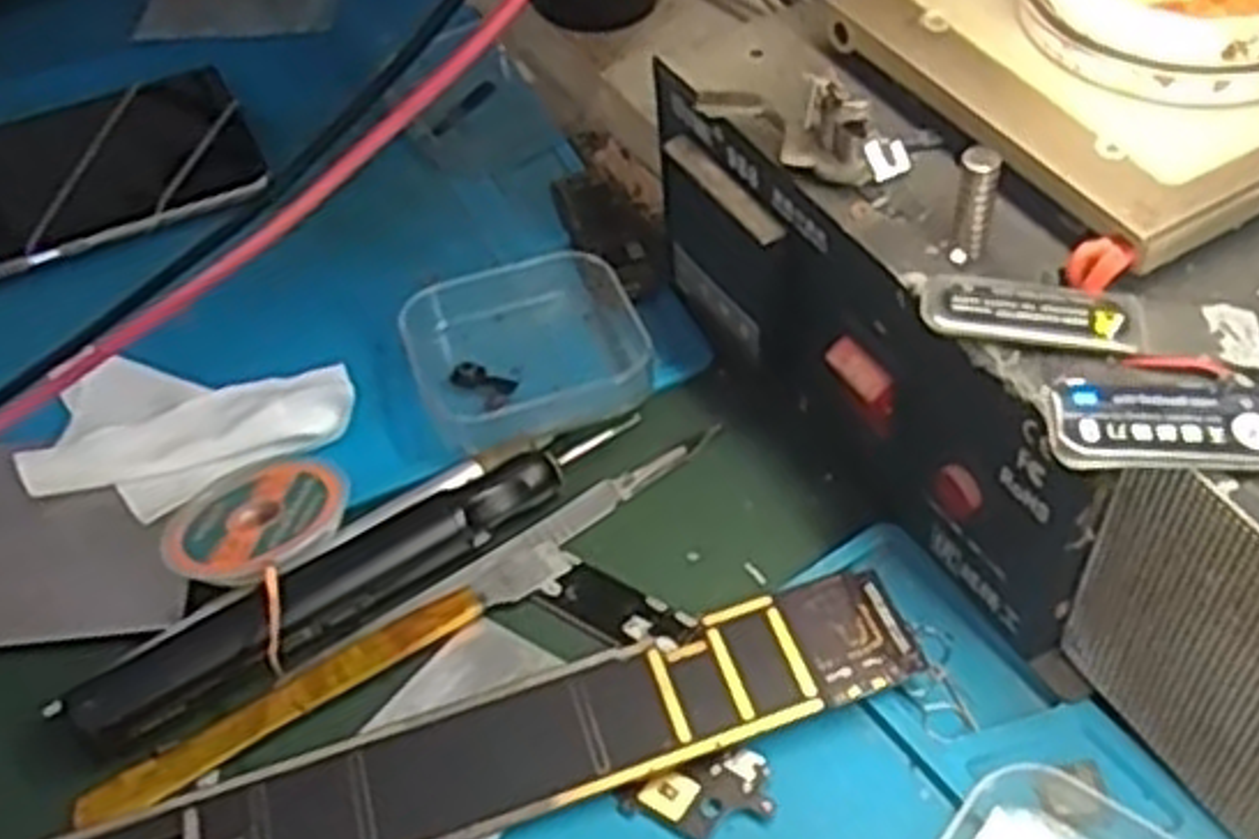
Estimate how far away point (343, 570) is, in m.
0.315
